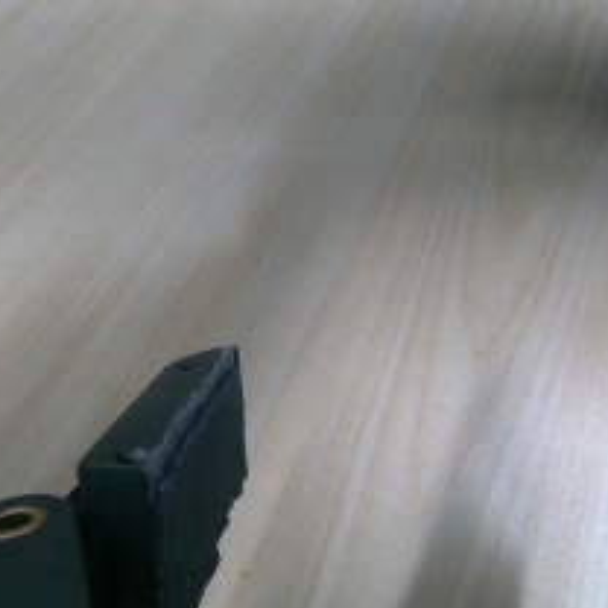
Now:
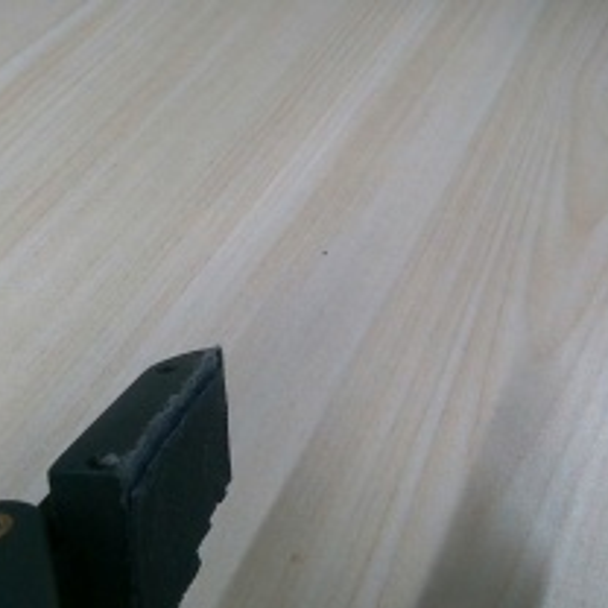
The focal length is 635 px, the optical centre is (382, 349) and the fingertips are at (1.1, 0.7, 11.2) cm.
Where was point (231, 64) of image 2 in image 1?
[151, 69]
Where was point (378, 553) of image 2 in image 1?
[327, 562]
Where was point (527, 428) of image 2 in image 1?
[469, 425]
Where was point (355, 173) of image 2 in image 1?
[284, 178]
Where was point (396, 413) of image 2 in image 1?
[338, 419]
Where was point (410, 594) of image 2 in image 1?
[360, 601]
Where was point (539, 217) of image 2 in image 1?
[470, 214]
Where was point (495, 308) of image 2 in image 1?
[432, 307]
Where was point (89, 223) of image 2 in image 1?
[7, 241]
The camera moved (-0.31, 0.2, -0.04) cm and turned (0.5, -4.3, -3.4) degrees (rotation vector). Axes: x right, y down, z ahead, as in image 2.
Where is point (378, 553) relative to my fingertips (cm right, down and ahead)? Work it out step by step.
Same point in image 1: (327, 562)
Lens distortion: small
With the camera's turn undone = (327, 562) rotated by (-0.5, 4.3, 3.4) degrees = (362, 565)
Shift in x = 362 - 378 = -16 px
Pixels from centre = 362 - 382 = -20 px
Depth = (focal length * move right - pixels from centre * move ahead) / shift = (635 * (-0.31) - (-20) * (-0.04)) / (-16) = (-196.85 - 0.8) / (-16) = -197.65 / (-16) = 12.4 cm
Right of the camera = (x - centre x) * depth / focal length = (378 - 382) * 12.4 / 635 = -0.1 cm
Down from the camera = (y - centre y) * depth / focal length = (553 - 349) * 12.4 / 635 = 4.0 cm
From the fingertips = (right, down, depth) - fingertips = (-0.1, 4.0, 12.4) - (1.1, 0.7, 11.2) = (-1.2, 3.3, 1.2) cm
Is that point where the fingertips would close? no
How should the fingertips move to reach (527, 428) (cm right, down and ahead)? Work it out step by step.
Same point in image 1: (469, 425)
Lens distortion: small
With the camera's turn undone = (469, 425) rotated by (-0.5, 4.3, 3.4) degrees = (513, 438)
Shift in x = 513 - 527 = -14 px
Pixels from centre = 513 - 382 = 131 px
Depth = (focal length * move right - pixels from centre * move ahead) / shift = (635 * (-0.31) - 131 * (-0.04)) / (-14) = (-196.85 - (-5.24)) / (-14) = -191.61 / (-14) = 13.7 cm
Right of the camera = (x - centre x) * depth / focal length = (527 - 382) * 13.7 / 635 = 3.1 cm
Down from the camera = (y - centre y) * depth / focal length = (428 - 349) * 13.7 / 635 = 1.7 cm
From the fingertips = (right, down, depth) - fingertips = (3.1, 1.7, 13.7) - (1.1, 0.7, 11.2) = (2.0, 1.0, 2.5) cm
Is that point where the fingertips would close? no
